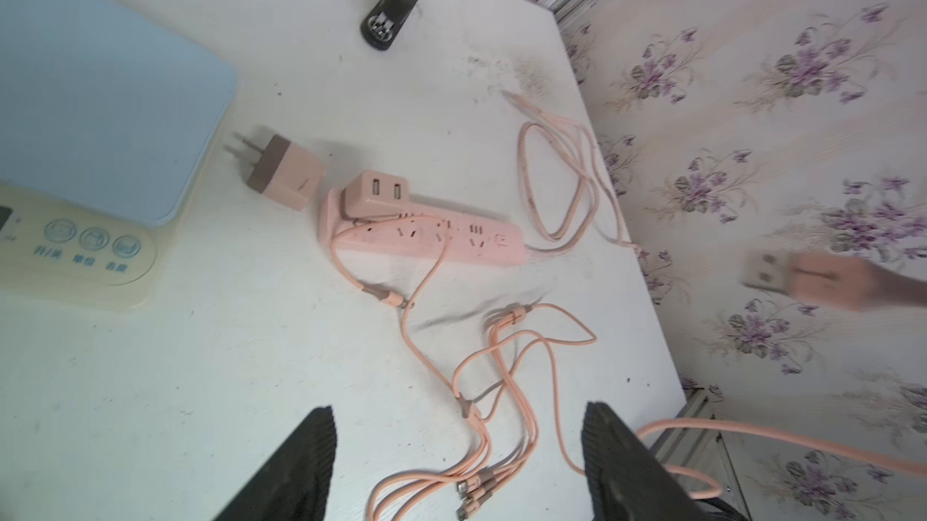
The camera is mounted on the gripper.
How far apart sideways are the gripper tips and the two-port adapter at x=377, y=190, and in what direction? No need to be exact. Answer: Around 6 cm to the left.
how much distance between gripper fingers and the loose pink charger at x=282, y=172
No need to be exact. Answer: Looks like 25 cm.
Measured only along the gripper's pointing direction, how far away from the fingertips is the two-port adapter at x=377, y=190? No need to be exact. Answer: 20 cm ahead.
